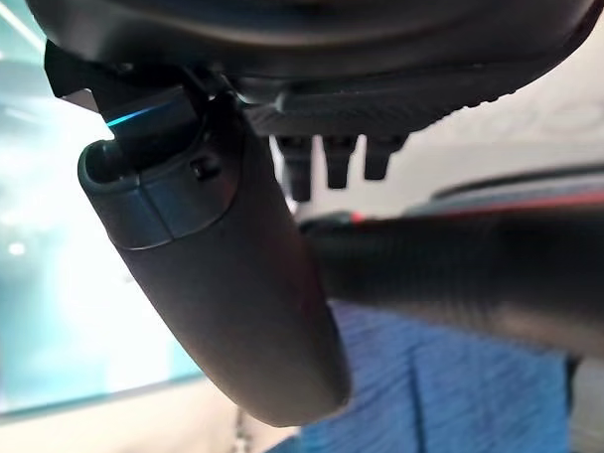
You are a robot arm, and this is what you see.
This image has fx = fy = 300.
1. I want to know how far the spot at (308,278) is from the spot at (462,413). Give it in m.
0.267 metres
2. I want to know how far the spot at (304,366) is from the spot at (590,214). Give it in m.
0.080 metres
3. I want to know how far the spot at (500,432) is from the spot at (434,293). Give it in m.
0.279 metres
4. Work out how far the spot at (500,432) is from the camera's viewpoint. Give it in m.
0.266 metres
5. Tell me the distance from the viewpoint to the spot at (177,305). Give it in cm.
6.4 centimetres
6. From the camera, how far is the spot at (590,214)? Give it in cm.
7.3 centimetres
